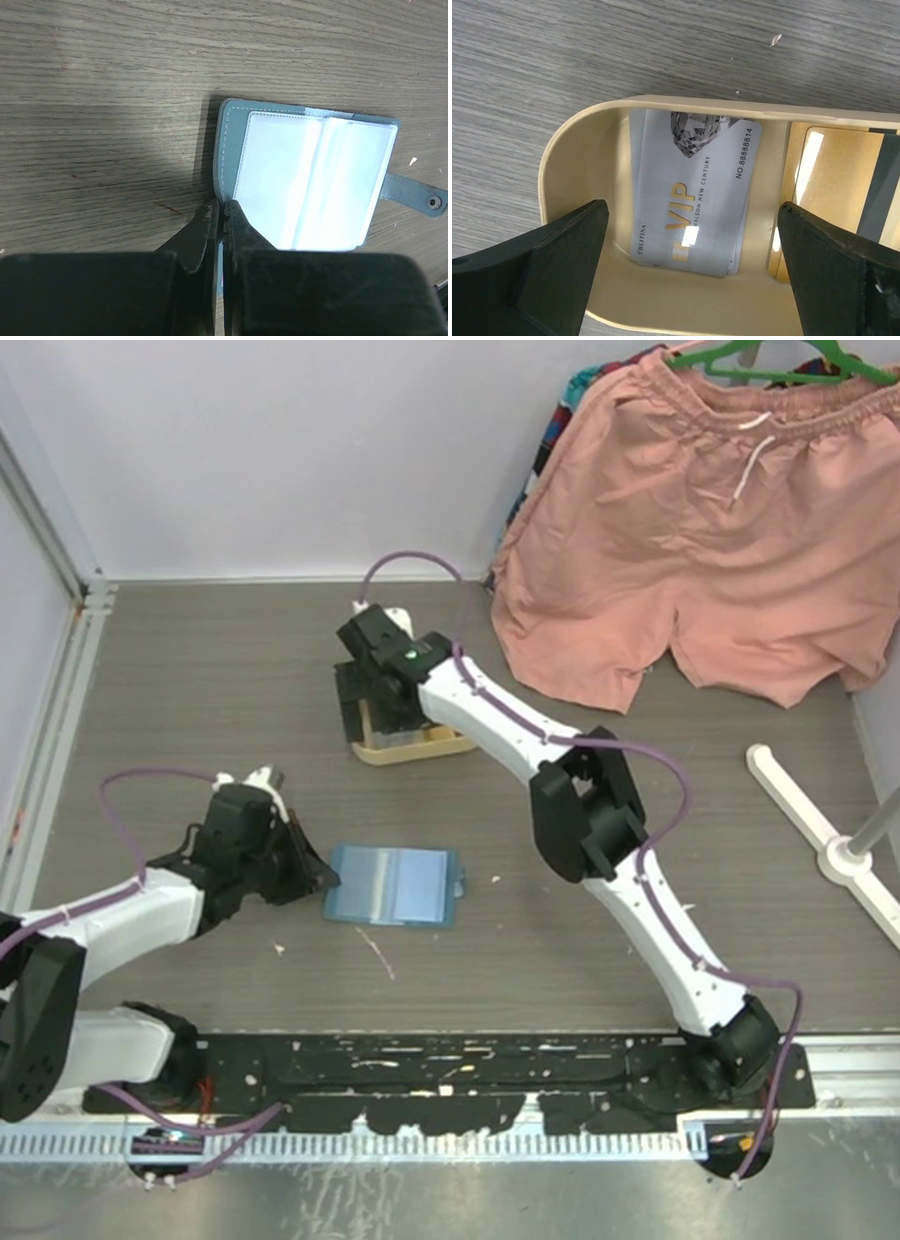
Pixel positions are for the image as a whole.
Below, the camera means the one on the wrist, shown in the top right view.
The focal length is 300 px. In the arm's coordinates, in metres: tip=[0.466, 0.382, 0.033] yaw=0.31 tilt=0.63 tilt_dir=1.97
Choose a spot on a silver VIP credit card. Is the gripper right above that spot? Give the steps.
Silver VIP credit card: at (697, 175)
Where the gripper would land: (690, 205)
Gap right in the picture ~ 0.003 m
Gap up in the picture ~ 0.016 m
Picture right, in the arm's axes = (cos(yaw), sin(yaw)) = (cos(0.31), sin(0.31)) = (0.952, 0.305)
Picture up, in the arm's axes = (-sin(yaw), cos(yaw)) = (-0.305, 0.952)
Move = gap right * picture right + gap up * picture up = 0.003 * (0.952, 0.305) + 0.016 * (-0.305, 0.952) = (-0.002, 0.016) m
Target = tip + move = (0.466, 0.382) + (-0.002, 0.016) = (0.464, 0.398) m
Length of the move = sqrt((-0.002)**2 + 0.016**2) = 0.016 m
Lined up (within 0.02 m)? 0.016 < 0.02, so yes
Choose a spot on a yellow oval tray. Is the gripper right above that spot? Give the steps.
Yellow oval tray: at (571, 140)
Where the gripper would land: (690, 205)
Gap right in the picture ~ -0.046 m
Gap up in the picture ~ 0.036 m
Picture right, in the arm's axes = (cos(yaw), sin(yaw)) = (cos(0.31), sin(0.31)) = (0.952, 0.305)
Picture up, in the arm's axes = (-sin(yaw), cos(yaw)) = (-0.305, 0.952)
Move = gap right * picture right + gap up * picture up = -0.046 * (0.952, 0.305) + 0.036 * (-0.305, 0.952) = (-0.055, 0.020) m
Target = tip + move = (0.466, 0.382) + (-0.055, 0.020) = (0.411, 0.402) m
Length of the move = sqrt((-0.055)**2 + 0.020**2) = 0.059 m
Lined up (within 0.02 m)? 0.059 >= 0.02, so no
